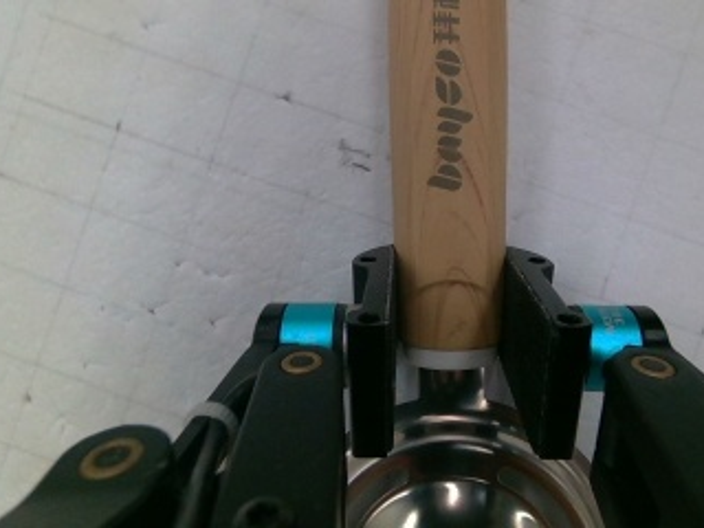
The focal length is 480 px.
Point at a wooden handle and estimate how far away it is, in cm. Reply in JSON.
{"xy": [445, 31], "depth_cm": 7.8}
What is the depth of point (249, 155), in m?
0.11
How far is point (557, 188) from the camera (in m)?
0.11
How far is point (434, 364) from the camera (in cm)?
8.4
